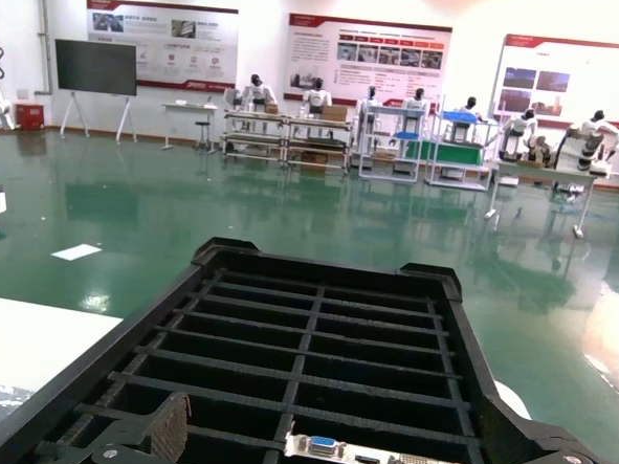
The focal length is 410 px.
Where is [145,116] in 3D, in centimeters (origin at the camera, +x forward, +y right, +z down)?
(680.7, -274.6, -192.4)

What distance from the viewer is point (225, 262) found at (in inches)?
22.02

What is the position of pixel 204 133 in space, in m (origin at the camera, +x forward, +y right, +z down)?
(6.681, -1.710, -1.607)

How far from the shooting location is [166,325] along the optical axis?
0.429 meters

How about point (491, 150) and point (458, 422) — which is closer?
point (458, 422)

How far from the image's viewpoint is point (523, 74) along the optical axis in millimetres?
6051

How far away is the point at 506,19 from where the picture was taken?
19.560ft

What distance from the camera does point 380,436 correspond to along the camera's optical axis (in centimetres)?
30.8

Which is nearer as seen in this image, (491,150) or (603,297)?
(603,297)

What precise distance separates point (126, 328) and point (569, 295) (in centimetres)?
322.9

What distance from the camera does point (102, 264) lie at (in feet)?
8.271

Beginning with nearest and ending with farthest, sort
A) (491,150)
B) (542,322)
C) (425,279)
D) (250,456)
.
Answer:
(250,456), (425,279), (542,322), (491,150)

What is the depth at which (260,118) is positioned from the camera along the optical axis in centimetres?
597.7

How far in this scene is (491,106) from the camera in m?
6.253

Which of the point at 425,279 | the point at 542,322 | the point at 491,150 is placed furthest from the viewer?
the point at 491,150

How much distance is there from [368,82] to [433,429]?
666.1 centimetres

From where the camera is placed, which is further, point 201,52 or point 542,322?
point 201,52

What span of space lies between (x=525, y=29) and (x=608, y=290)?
4573mm

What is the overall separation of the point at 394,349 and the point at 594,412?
185.7 cm

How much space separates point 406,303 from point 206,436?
11.82 inches

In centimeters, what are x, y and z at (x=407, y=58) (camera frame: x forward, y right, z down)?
(626.9, 151.3, -267.8)

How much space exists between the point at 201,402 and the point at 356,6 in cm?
691.6

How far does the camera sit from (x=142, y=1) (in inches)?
247.48
